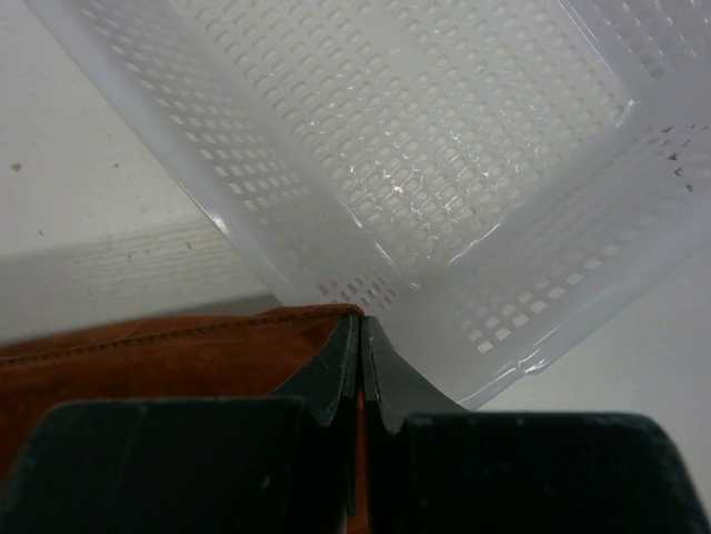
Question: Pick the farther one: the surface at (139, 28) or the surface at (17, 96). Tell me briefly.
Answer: It would be the surface at (17, 96).

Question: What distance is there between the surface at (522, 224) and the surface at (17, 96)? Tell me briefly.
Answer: 34.7cm

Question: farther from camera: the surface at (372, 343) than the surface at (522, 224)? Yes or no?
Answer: no

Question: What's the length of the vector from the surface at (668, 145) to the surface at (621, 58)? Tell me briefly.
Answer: 7.1cm or so.

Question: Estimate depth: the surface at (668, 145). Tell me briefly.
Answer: Around 23.2cm.

